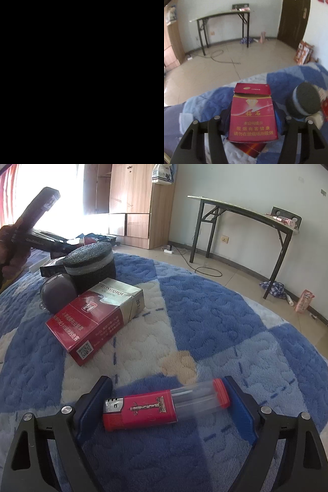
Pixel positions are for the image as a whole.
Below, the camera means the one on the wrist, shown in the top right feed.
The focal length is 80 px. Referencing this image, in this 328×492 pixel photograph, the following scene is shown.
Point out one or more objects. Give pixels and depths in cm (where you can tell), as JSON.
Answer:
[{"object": "red cigarette pack", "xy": [252, 112], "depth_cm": 8.7}, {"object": "white round case", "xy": [315, 119]}, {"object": "tiled floor", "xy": [215, 75], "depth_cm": 88.9}]

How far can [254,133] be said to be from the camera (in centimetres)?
6.8

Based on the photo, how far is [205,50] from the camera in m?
1.339

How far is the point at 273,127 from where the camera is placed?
0.071m

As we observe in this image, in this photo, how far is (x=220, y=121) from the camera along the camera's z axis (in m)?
0.071

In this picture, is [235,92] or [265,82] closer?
[235,92]

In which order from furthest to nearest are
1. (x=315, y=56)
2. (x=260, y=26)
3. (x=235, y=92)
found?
(x=260, y=26) > (x=315, y=56) > (x=235, y=92)

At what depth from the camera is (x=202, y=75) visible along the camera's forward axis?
89.3 centimetres

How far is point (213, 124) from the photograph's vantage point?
0.211ft

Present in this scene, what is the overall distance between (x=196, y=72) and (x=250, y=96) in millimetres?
1082

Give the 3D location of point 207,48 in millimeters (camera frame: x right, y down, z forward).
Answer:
(-837, -710, 1394)

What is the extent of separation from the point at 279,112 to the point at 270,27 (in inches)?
85.37

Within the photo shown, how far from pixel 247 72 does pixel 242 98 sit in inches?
33.51

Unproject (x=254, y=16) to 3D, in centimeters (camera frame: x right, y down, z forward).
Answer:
(15.3, -145.7, 127.5)

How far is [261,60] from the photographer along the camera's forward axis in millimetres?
1128

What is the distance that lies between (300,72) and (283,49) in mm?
1617

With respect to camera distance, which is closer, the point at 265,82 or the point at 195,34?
the point at 265,82

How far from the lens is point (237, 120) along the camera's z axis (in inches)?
3.14
